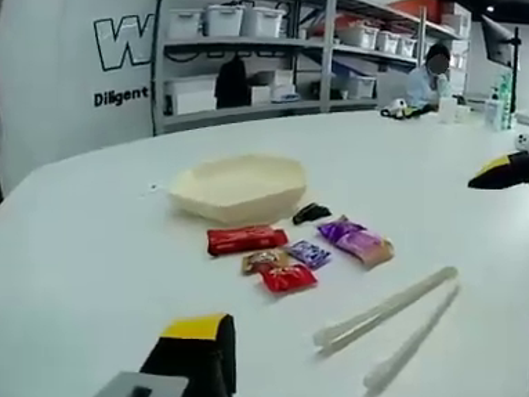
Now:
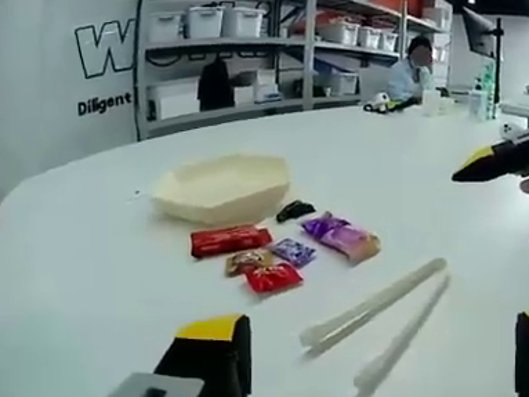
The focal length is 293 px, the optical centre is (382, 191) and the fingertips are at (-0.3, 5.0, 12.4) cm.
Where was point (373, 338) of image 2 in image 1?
[383, 341]
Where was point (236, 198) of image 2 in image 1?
[253, 198]
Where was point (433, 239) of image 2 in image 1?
[445, 247]
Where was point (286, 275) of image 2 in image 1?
[301, 277]
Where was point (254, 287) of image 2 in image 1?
[270, 286]
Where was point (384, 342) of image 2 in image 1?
[394, 345]
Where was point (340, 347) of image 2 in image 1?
[351, 349]
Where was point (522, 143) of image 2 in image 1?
out of view
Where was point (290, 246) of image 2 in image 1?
[306, 248]
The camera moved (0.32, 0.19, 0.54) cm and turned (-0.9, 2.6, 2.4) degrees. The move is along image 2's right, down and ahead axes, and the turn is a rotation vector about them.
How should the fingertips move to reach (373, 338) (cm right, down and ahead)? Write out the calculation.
In image 1: (383, 341)
Lens distortion: too large to triangulate
Depth by eye ≈ 17.9 cm
Right of the camera ≈ -0.6 cm
Down from the camera ≈ 9.8 cm
From the fingertips = (right, down, depth) - fingertips = (-0.6, 9.8, 17.9) - (-0.3, 5.0, 12.4) = (-0.3, 4.8, 5.5) cm
Between the fingers? no
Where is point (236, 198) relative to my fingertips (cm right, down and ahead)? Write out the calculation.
In image 1: (253, 198)
Lens distortion: too large to triangulate
Depth by eye ≈ 29.9 cm
Right of the camera ≈ -16.3 cm
Down from the camera ≈ 0.8 cm
From the fingertips = (right, down, depth) - fingertips = (-16.3, 0.8, 29.9) - (-0.3, 5.0, 12.4) = (-16.0, -4.2, 17.5) cm
Between the fingers? no
